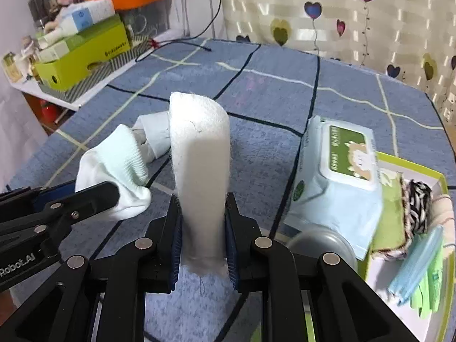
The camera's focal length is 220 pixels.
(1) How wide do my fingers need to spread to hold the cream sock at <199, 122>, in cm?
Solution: 2.4 cm.
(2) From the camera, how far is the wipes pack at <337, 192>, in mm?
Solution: 153 mm.
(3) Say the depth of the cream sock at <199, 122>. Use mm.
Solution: 113 mm.
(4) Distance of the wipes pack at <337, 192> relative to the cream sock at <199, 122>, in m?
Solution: 0.129 m.
